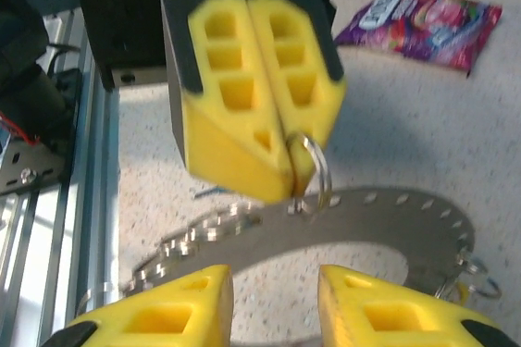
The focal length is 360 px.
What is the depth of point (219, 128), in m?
0.096
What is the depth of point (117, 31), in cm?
13.2
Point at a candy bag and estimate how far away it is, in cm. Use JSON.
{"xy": [438, 29], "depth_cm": 40.1}
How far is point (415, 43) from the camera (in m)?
0.402
